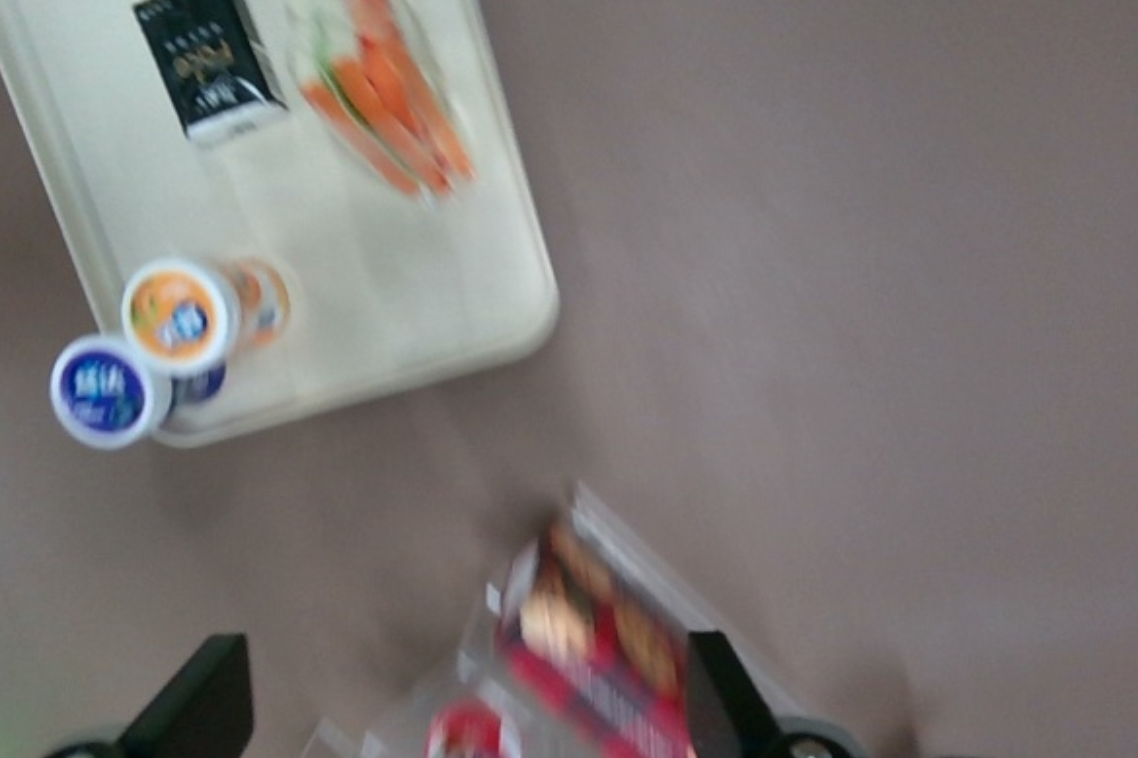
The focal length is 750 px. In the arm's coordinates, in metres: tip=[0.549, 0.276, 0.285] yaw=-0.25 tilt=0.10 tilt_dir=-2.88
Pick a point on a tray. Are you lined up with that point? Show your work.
Tray: pixel (412, 293)
Going straight down, the gripper lands at: (552, 386)
Offset right in the image ≈ -0.079 m
Offset up in the image ≈ 0.055 m
Image right, in the arm's axes = (cos(yaw), sin(yaw)) = (cos(-0.25), sin(-0.25)) = (0.969, -0.247)
Image up, in the arm's axes = (-sin(yaw), cos(yaw)) = (0.247, 0.969)
Move = offset right × image right + offset up × image up = -0.079 × (0.969, -0.247) + 0.055 × (0.247, 0.969) = (-0.063, 0.073) m
New position = tip + move = (0.549, 0.276) + (-0.063, 0.073) = (0.486, 0.349) m
Distance to move = √((-0.063)² + 0.073²) = 0.096 m
Lined up (within 0.02 m)? 0.096 ≥ 0.02, so no
